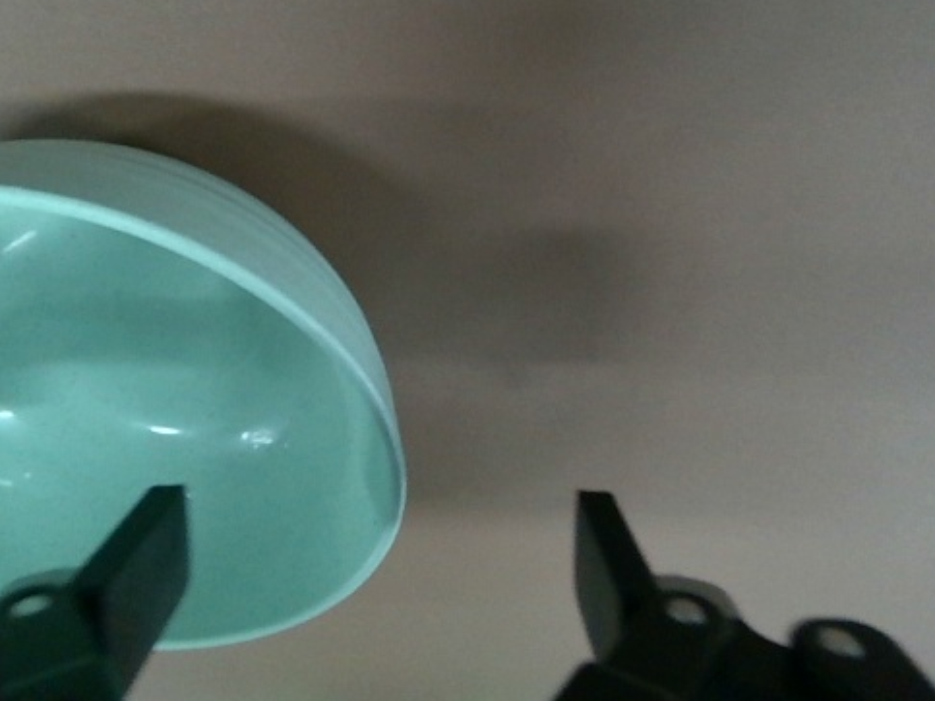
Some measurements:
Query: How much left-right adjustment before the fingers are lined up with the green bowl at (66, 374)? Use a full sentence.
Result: The left-right offset of the green bowl at (66, 374) with respect to the end effector is 86 mm to the left.
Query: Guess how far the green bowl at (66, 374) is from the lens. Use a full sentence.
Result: Judging by eye, the green bowl at (66, 374) is 196 mm from the camera.
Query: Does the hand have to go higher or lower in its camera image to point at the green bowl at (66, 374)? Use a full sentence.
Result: Going by the hand-eye camera, the hand must shift toward the green bowl at (66, 374) up.
